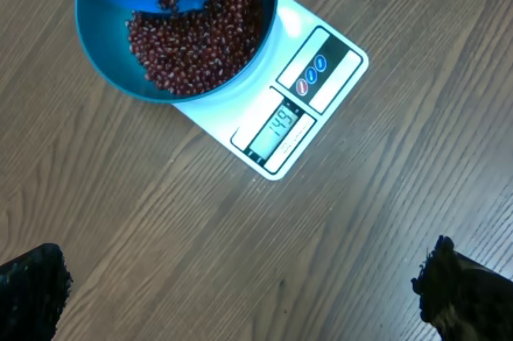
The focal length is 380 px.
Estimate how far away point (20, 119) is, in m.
0.425
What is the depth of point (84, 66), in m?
0.418
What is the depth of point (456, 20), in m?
0.363
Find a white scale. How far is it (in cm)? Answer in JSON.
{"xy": [265, 115], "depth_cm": 36.5}
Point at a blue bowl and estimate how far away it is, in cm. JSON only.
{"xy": [102, 19], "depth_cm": 33.2}
